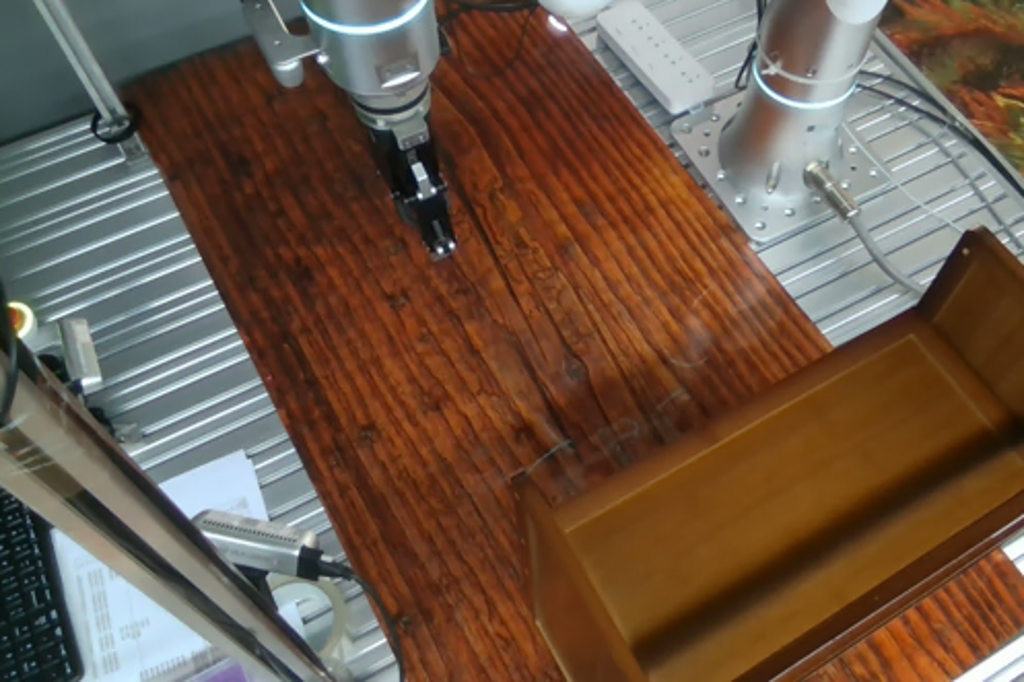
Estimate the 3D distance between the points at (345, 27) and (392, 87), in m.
0.063
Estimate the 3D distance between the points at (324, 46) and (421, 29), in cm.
7.6
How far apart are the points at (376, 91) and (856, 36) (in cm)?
54.4
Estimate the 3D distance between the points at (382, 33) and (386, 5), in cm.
3.0
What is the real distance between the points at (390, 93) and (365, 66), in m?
0.035
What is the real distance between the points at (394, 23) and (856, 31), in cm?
53.7
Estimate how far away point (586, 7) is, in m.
0.684
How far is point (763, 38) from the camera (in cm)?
108.6
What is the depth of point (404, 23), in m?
0.723
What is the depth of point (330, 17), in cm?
70.2
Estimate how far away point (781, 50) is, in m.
1.061
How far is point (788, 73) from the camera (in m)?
1.078
